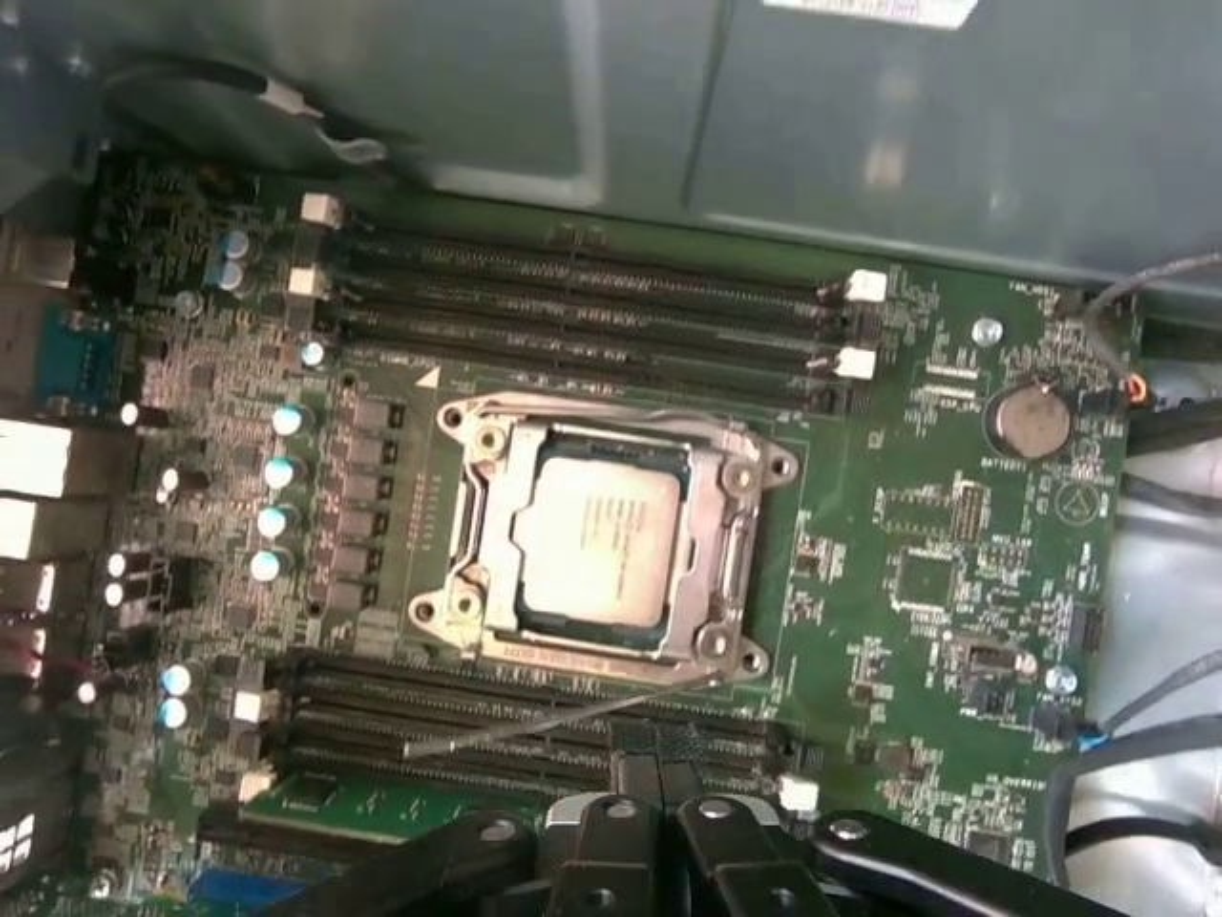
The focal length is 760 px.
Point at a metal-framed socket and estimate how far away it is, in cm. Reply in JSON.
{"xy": [739, 558], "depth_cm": 21.2}
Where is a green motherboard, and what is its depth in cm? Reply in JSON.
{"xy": [938, 575], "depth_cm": 21.7}
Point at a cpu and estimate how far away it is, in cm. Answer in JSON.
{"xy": [602, 535], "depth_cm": 21.1}
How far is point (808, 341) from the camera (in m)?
0.214
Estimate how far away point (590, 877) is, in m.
0.094
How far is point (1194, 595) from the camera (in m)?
0.230
